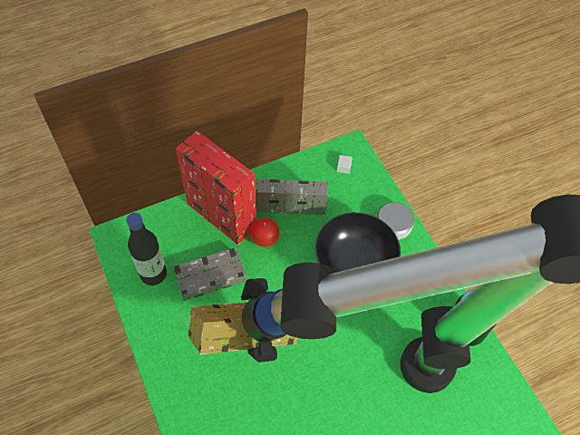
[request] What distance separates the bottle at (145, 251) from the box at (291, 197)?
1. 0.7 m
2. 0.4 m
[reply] 2
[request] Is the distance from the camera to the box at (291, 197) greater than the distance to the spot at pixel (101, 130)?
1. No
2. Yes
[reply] 1
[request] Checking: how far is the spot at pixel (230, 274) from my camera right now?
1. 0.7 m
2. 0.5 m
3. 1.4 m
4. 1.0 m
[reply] 3
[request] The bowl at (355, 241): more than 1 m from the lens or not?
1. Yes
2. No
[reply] 1
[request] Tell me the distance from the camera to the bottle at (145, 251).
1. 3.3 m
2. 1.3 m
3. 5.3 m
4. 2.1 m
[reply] 2
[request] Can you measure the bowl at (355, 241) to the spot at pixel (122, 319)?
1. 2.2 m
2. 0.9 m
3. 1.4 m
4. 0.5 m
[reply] 4
